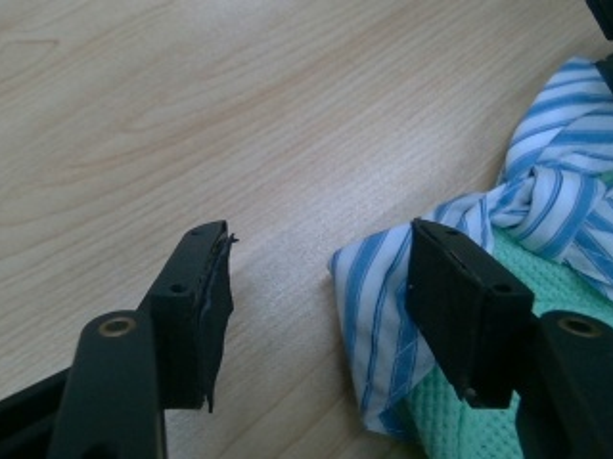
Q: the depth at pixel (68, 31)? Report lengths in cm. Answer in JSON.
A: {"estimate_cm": 15.3}
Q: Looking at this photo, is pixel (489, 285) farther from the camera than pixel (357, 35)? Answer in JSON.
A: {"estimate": false}
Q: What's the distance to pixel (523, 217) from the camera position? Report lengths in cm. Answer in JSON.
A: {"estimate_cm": 12.0}
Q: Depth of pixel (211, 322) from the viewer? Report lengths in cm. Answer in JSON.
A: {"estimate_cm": 8.1}
